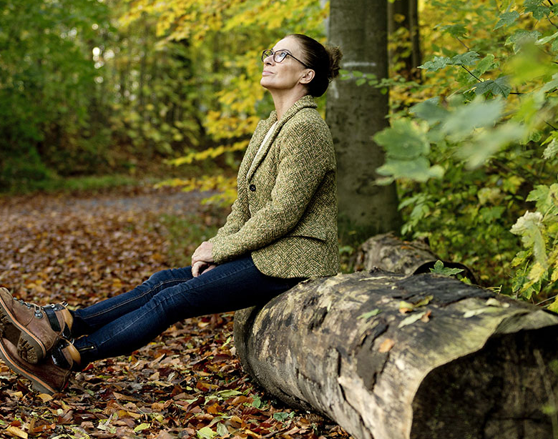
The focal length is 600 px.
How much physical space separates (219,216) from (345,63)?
17.3ft

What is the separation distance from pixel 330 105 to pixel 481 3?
2574 mm

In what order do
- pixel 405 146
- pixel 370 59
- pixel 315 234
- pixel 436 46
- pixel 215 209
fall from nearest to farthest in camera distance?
1. pixel 405 146
2. pixel 315 234
3. pixel 436 46
4. pixel 370 59
5. pixel 215 209

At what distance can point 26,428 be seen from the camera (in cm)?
262

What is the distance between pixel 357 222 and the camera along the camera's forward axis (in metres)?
5.53

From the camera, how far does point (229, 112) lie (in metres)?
8.04

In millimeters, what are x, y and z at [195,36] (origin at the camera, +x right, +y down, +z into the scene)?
(-1111, -2439, 7943)

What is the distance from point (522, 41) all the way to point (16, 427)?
106 inches

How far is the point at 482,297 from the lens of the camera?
2.11 m

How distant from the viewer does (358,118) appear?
541cm

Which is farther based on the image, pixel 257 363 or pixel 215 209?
pixel 215 209

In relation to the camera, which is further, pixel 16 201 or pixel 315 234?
pixel 16 201

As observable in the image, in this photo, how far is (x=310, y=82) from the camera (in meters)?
3.24

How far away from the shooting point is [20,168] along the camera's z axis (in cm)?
1499

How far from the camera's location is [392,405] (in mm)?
1902

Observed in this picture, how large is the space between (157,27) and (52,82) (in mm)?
8603

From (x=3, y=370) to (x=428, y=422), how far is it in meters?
2.57

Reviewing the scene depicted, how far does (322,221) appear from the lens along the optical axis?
305 cm

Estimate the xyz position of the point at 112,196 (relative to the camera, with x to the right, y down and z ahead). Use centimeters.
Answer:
(-412, -58, 1491)

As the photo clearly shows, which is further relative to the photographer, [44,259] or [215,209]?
[215,209]

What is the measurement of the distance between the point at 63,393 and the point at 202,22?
5822mm

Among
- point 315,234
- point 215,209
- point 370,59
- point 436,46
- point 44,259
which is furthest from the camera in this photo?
point 215,209

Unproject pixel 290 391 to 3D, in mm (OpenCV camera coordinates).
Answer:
(51, 779, 2747)
